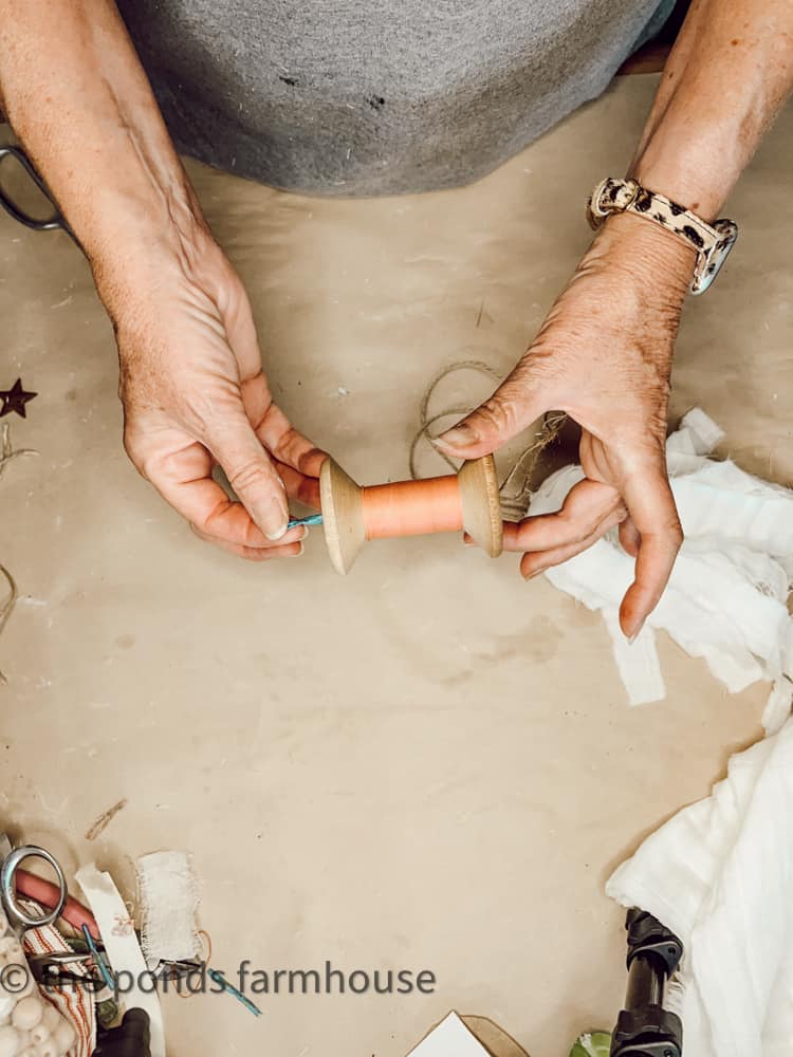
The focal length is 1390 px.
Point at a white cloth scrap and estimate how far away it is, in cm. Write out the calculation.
Position in the image: (168, 907)
Edges: (164, 852), (171, 961)
Apparent size = √((171 − 164)² + (961 − 852)²) = 109 px
Real size ≈ 4.9 cm
Depth = focal length × real size ÷ apparent size = 1390 × 4.9 ÷ 109 = 62.5 cm
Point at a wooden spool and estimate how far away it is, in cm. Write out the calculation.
Position in the image: (408, 508)
Edges: (324, 517), (499, 502)
Apparent size = √((499 − 324)² + (517 − 502)²) = 176 px
Real size ≈ 7.1 cm
Depth = focal length × real size ÷ apparent size = 1390 × 7.1 ÷ 176 = 56.1 cm
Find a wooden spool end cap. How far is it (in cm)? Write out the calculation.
Position in the image: (340, 516)
Edges: (332, 459), (346, 574)
Apparent size = √((346 − 332)² + (574 − 459)²) = 116 px
Real size ≈ 4.5 cm
Depth = focal length × real size ÷ apparent size = 1390 × 4.5 ÷ 116 = 53.9 cm
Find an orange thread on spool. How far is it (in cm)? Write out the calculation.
Position in the image: (412, 507)
Edges: (363, 514), (461, 501)
Apparent size = √((461 − 363)² + (514 − 501)²) = 99 px
Real size ≈ 4.0 cm
Depth = focal length × real size ÷ apparent size = 1390 × 4.0 ÷ 99 = 56.2 cm
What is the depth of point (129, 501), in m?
0.685
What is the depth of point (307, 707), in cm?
64.5
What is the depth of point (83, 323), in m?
0.717
